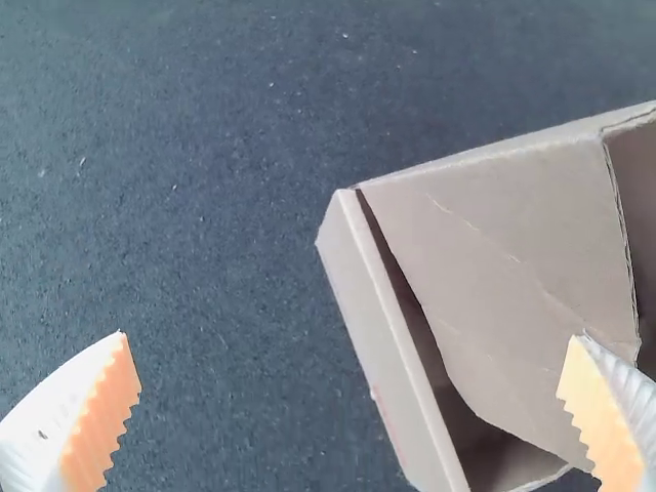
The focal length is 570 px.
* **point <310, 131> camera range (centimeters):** 29
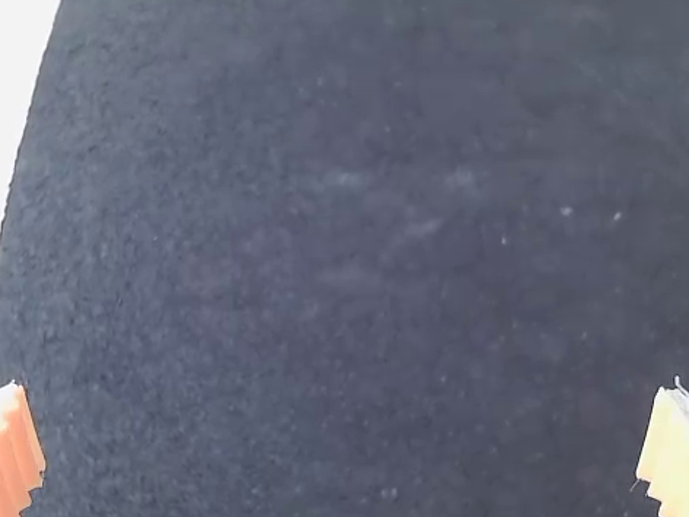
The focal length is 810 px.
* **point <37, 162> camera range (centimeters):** 41
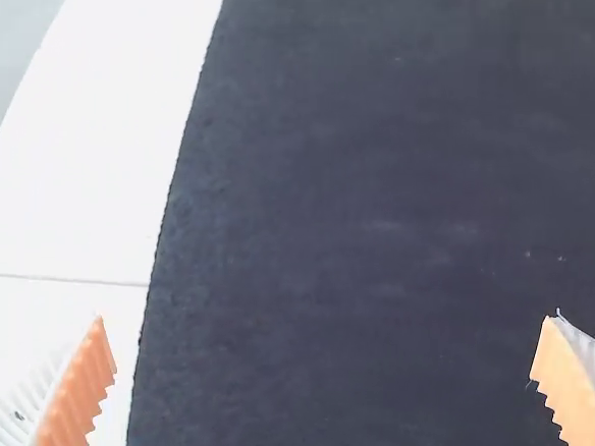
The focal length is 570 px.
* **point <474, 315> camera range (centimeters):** 38
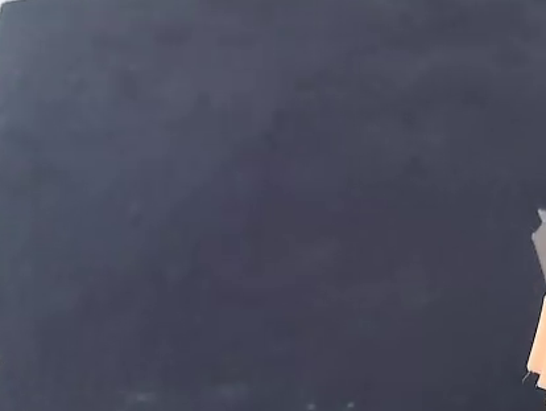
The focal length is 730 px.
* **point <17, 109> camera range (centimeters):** 70
